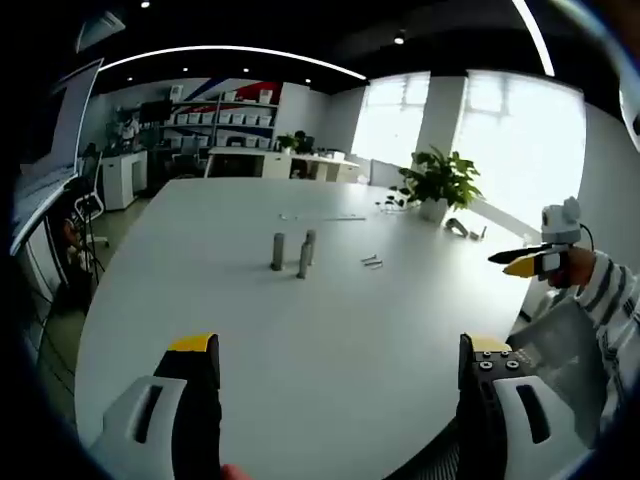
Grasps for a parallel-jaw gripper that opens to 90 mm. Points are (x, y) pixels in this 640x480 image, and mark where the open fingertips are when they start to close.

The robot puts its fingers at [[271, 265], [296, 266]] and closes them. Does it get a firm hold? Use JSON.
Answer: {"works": false, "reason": "misses"}

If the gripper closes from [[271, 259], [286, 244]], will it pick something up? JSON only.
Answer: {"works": true}

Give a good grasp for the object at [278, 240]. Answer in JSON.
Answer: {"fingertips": [[267, 250], [289, 252]]}

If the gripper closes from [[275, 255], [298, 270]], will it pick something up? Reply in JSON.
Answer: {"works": false, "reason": "misses"}

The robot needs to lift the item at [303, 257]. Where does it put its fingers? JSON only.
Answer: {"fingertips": [[294, 257], [314, 260]]}

